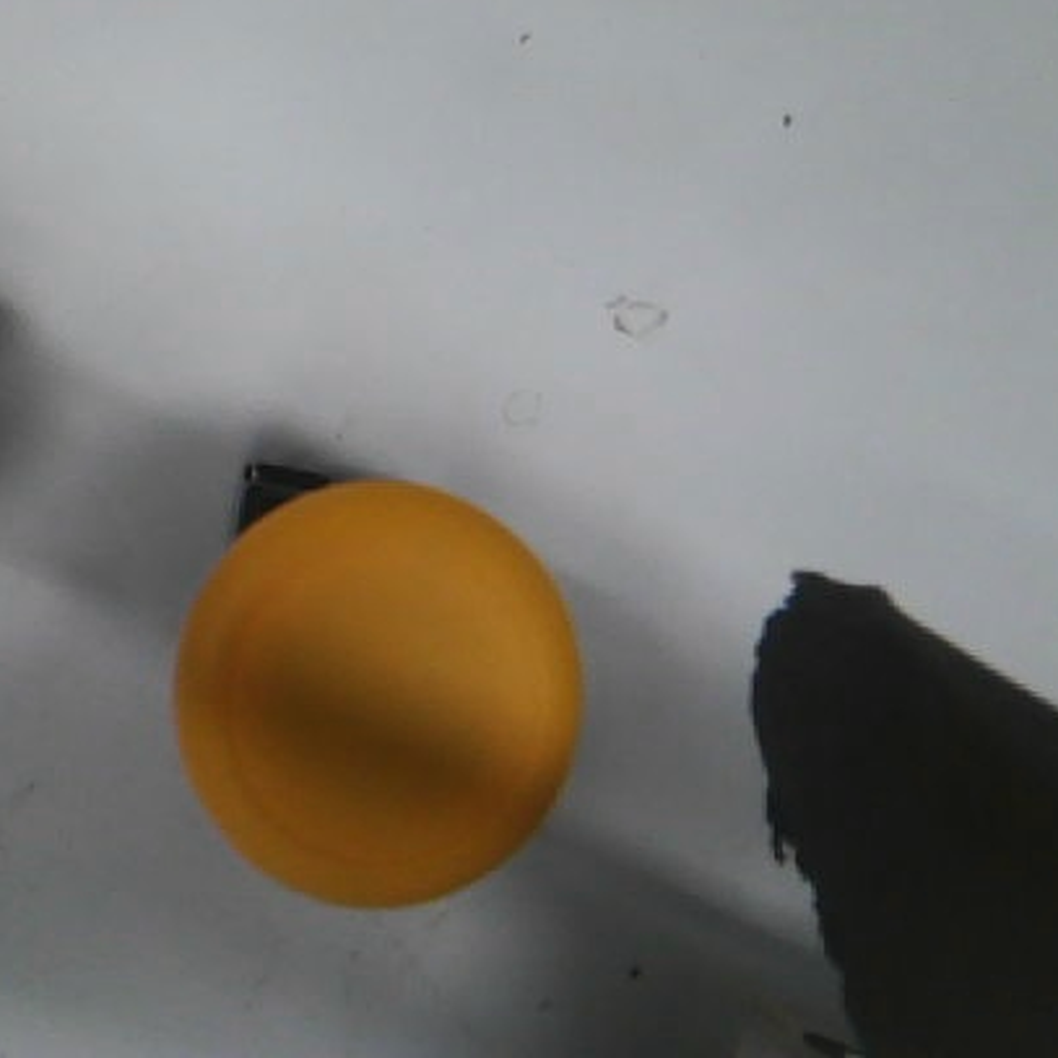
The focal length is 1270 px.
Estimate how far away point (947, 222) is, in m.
0.208
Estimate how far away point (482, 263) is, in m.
0.199
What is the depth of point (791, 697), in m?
0.118
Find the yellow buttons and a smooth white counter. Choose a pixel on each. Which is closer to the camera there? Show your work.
Yellow buttons: pixel (380, 690), depth ≈ 11.7 cm
Smooth white counter: pixel (422, 100), depth ≈ 20.0 cm
Depths: 11.7 < 20.0
Answer: yellow buttons
